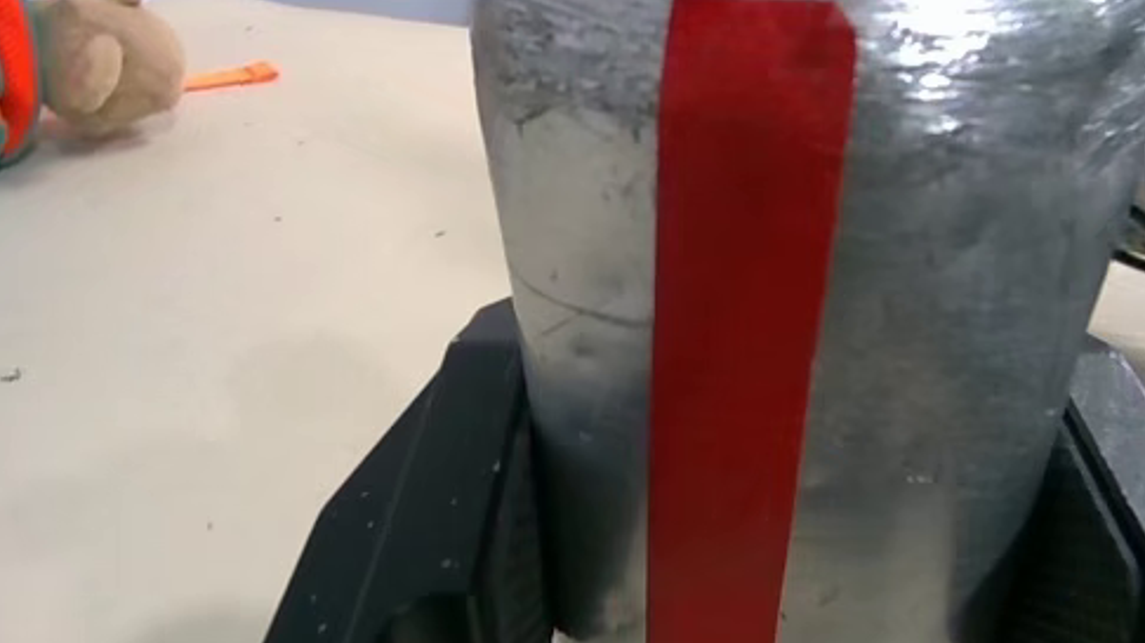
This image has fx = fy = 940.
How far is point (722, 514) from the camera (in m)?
0.06
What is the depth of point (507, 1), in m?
0.06
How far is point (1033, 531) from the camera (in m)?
0.07
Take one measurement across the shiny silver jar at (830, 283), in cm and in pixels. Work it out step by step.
Physical span ≈ 3.9 cm
Edge pixels: (510, 260), (1091, 302)
Apparent span = √((1091 − 510)² + (302 − 260)²) = 583 px
